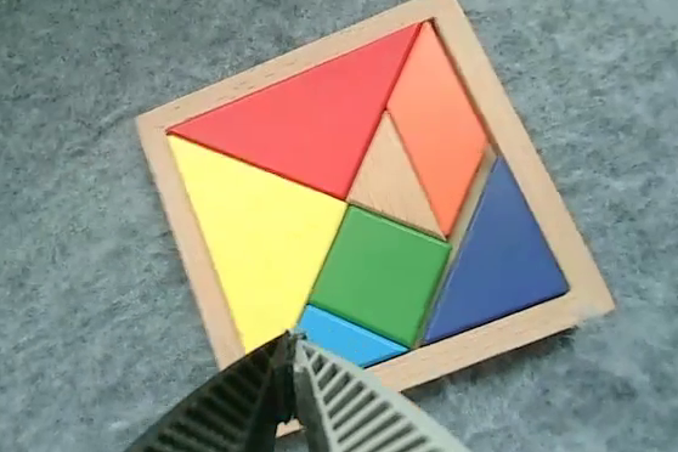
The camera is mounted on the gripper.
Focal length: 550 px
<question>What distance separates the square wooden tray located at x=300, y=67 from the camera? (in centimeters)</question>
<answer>19.2 centimeters.</answer>
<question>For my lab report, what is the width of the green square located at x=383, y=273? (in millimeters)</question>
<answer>35 millimeters.</answer>
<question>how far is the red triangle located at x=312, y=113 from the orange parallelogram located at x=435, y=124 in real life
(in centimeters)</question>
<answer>4.1 centimeters.</answer>
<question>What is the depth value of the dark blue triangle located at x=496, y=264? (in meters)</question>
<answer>0.170 meters.</answer>
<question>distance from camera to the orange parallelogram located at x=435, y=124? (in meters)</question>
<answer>0.180 meters.</answer>
